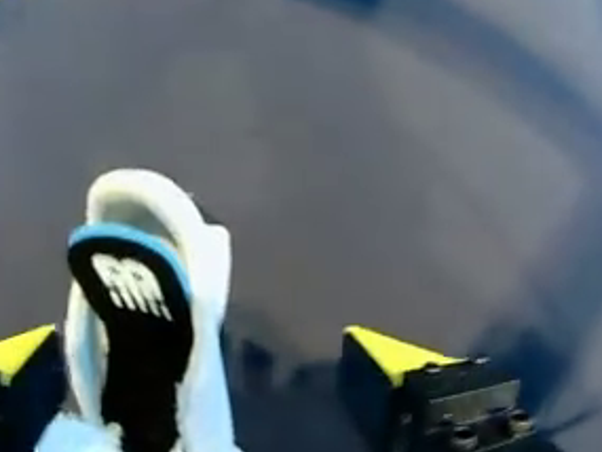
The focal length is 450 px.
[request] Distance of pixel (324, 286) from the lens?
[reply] 32.5 cm
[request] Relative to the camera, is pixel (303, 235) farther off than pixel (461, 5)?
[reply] no
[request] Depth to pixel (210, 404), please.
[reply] 20.2 cm
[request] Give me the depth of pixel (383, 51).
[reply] 39.2 cm
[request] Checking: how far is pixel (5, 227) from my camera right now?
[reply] 29.7 cm
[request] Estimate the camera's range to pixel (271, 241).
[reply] 32.8 cm
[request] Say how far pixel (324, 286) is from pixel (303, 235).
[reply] 4.1 cm
